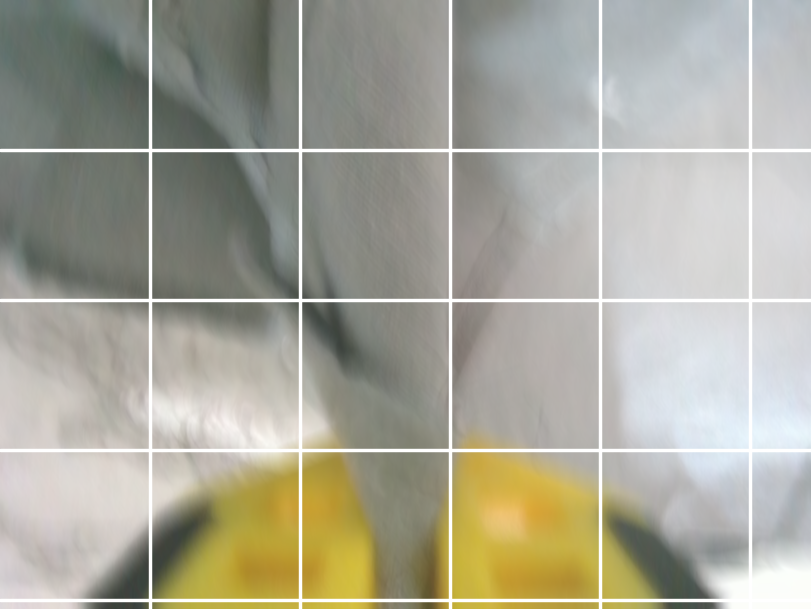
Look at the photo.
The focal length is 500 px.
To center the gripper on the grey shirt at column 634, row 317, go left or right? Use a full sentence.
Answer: Relative to the end effector, the grey shirt at column 634, row 317 falls on the right.
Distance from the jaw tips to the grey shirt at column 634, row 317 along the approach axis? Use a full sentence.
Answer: Depth-wise, along the approach, the grey shirt at column 634, row 317 lies in front of the fingers by 0.068m.
